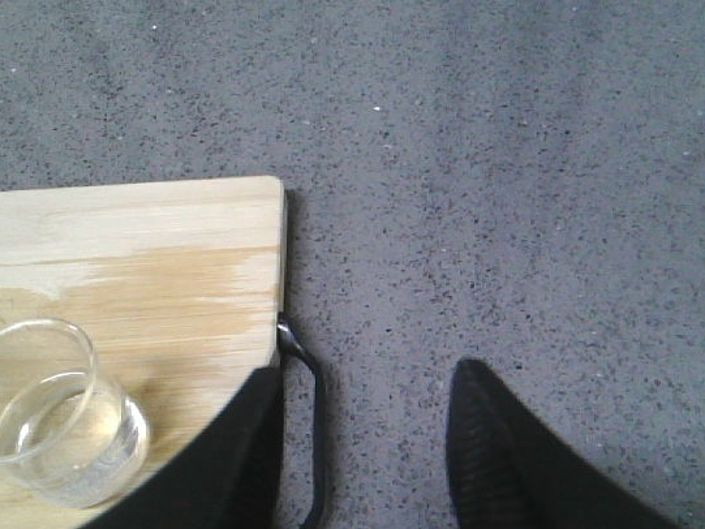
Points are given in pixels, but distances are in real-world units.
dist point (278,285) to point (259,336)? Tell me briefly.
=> It comes to 27 millimetres.
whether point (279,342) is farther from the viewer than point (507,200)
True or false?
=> false
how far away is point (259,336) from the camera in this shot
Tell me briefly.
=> That's 277 millimetres.
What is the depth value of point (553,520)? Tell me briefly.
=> Estimated at 69 millimetres.
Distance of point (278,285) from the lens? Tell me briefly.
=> I'd estimate 292 millimetres.
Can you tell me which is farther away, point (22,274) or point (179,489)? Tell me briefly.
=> The farther one is point (22,274).
